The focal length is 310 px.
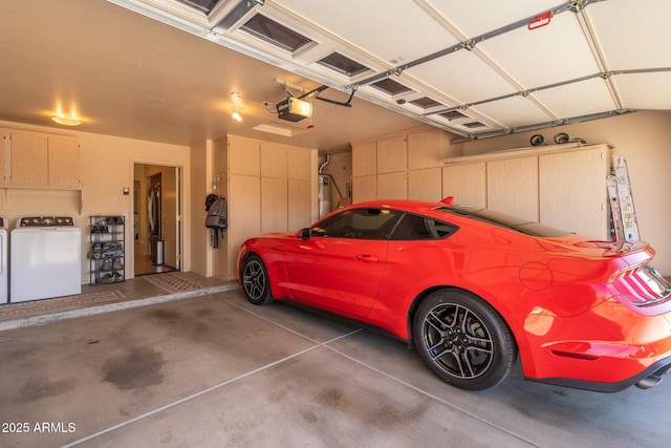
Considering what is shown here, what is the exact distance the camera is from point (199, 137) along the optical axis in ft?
18.8

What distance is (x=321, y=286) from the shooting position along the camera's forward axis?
3188 millimetres

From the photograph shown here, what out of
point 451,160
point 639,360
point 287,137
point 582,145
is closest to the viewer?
point 639,360

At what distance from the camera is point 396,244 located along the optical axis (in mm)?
2621

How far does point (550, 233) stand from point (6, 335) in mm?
5249

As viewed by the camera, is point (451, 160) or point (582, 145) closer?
point (582, 145)

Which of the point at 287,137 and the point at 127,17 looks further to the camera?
the point at 287,137

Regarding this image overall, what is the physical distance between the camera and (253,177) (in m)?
5.81

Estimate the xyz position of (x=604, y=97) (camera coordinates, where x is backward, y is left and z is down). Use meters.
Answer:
(-3.07, -2.68, -1.26)

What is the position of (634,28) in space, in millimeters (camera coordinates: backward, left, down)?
(-1877, -1824, -1189)

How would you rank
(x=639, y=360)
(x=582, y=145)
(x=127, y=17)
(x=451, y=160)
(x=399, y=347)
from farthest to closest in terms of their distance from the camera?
1. (x=451, y=160)
2. (x=582, y=145)
3. (x=399, y=347)
4. (x=127, y=17)
5. (x=639, y=360)

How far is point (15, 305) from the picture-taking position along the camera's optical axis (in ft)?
13.1

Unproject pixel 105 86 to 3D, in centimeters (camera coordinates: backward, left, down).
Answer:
(-328, 245, -146)

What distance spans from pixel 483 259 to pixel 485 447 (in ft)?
3.56

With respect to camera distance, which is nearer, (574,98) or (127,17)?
(127,17)

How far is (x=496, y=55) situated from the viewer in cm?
230

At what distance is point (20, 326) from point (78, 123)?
269cm

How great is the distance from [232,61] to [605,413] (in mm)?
3794

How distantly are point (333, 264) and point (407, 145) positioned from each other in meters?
3.16

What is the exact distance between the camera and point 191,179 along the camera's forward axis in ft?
21.2

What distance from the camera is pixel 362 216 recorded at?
315 centimetres

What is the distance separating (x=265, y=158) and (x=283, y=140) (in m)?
0.51

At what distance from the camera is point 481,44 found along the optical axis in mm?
2154
